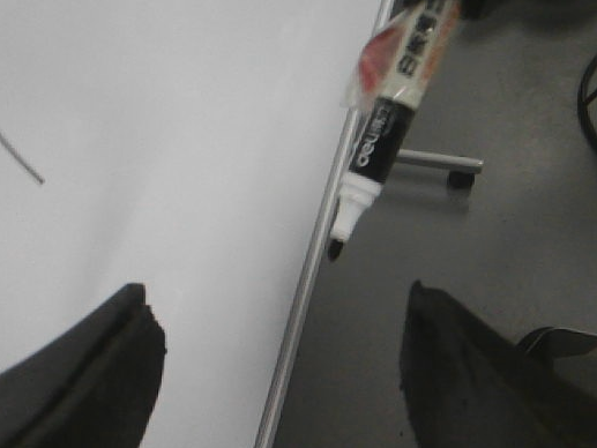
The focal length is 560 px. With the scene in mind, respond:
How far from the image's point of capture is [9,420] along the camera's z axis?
0.067 meters

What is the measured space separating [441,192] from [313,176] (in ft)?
2.755

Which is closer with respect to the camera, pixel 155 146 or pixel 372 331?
pixel 155 146

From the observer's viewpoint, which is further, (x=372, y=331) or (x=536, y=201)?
(x=536, y=201)

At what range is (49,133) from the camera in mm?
341

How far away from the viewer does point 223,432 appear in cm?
42.1

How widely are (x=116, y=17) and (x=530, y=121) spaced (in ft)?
3.860

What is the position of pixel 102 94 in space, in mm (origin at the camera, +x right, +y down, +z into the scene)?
(-129, -85, 367)

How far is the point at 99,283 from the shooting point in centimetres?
35.9

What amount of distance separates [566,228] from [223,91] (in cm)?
99.9

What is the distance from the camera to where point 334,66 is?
54.9 centimetres

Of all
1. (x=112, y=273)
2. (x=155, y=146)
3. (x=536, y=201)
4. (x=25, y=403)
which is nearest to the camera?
(x=25, y=403)

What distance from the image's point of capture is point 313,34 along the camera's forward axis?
20.70 inches

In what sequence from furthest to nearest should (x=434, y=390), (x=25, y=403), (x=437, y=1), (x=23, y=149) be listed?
(x=23, y=149)
(x=437, y=1)
(x=434, y=390)
(x=25, y=403)

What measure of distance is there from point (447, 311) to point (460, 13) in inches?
5.30

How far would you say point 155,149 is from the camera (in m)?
0.395

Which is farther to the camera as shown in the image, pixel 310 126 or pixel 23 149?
pixel 310 126

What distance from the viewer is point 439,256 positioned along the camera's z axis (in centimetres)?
123.5

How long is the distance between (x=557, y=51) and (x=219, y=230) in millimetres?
1275

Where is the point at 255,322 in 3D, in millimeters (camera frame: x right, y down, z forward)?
(-34, 78, 455)

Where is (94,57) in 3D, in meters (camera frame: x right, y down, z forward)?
(-0.134, -0.109, 0.365)

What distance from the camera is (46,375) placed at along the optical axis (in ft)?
0.257

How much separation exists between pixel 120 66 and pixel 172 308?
0.170 m
